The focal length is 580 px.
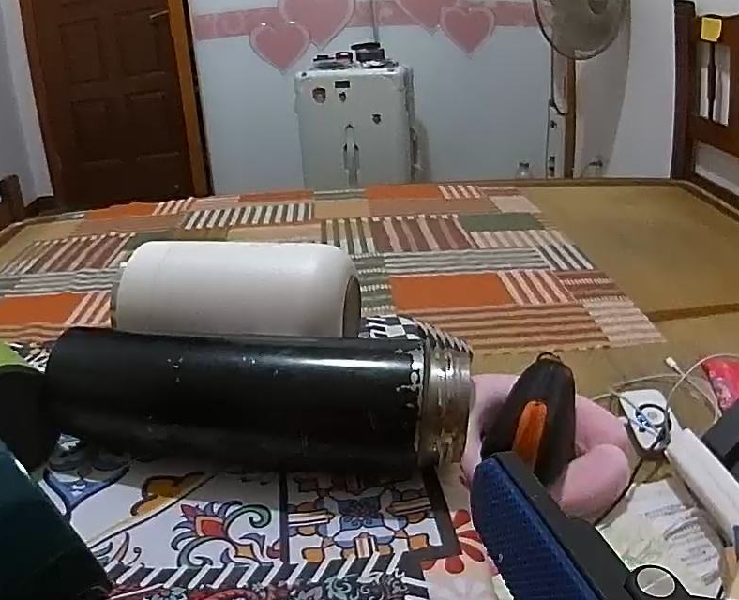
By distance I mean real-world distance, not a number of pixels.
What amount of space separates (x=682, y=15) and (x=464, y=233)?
100.0 cm

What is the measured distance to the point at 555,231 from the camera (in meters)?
1.142

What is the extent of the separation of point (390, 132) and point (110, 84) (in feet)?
5.144

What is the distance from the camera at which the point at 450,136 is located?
2211mm

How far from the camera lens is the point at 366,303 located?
2.847 feet

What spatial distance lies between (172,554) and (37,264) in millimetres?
1033

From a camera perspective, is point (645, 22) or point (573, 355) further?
point (645, 22)

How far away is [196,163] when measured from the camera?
83.26 inches

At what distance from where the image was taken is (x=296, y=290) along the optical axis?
0.984 feet

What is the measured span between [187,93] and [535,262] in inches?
61.36

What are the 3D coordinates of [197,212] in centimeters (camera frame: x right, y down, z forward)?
(-39.8, -20.7, 130.4)

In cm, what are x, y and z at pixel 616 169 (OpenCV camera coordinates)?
(93.1, -46.2, 196.6)

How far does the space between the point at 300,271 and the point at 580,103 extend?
6.818 ft

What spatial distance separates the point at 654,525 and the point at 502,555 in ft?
1.413

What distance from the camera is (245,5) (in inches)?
75.82

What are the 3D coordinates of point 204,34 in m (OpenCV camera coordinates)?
(-0.574, -1.004, 1.953)

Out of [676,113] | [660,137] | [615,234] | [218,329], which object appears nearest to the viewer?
[218,329]

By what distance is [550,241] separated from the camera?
3.572 feet

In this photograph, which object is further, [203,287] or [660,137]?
[660,137]

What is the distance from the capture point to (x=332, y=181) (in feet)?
6.179

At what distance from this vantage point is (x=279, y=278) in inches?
11.90

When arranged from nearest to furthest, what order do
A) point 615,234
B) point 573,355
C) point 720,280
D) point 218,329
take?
1. point 218,329
2. point 573,355
3. point 720,280
4. point 615,234

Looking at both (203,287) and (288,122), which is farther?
(288,122)
